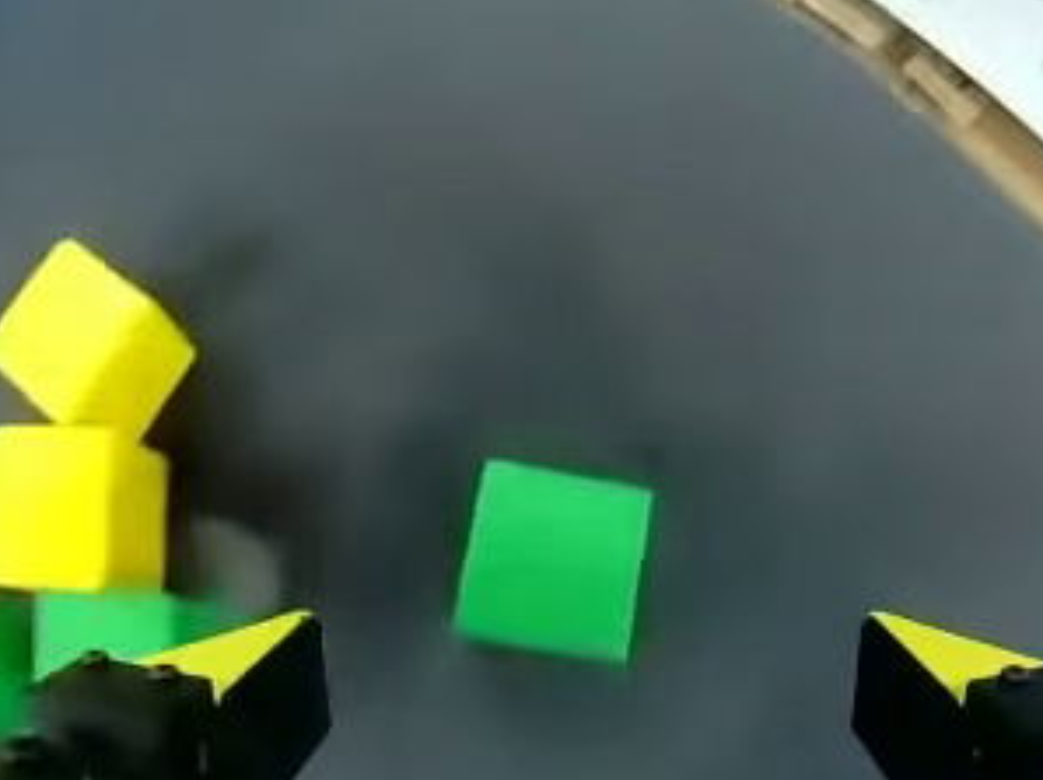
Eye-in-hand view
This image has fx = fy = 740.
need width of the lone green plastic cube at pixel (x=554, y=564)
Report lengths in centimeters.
I'd say 2.8 centimeters.
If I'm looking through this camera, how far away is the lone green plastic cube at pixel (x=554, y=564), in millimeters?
I'd say 116 millimeters.
